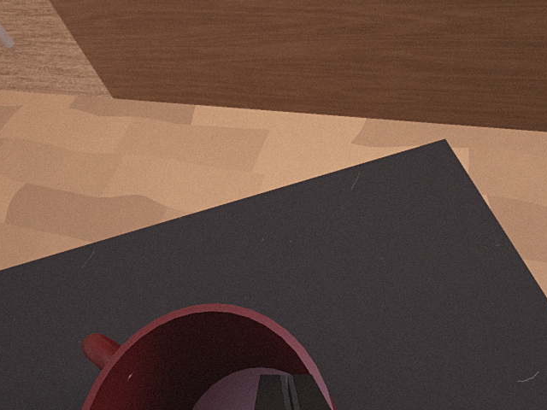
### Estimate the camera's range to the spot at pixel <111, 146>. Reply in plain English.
Maybe 355 mm.

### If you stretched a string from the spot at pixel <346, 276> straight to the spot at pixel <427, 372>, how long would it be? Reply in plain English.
It's about 65 mm.

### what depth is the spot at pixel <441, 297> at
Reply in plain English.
Roughly 239 mm from the viewpoint.

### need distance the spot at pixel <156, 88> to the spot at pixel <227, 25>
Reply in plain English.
roughly 237 mm

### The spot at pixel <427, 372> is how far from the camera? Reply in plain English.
Looks like 219 mm.

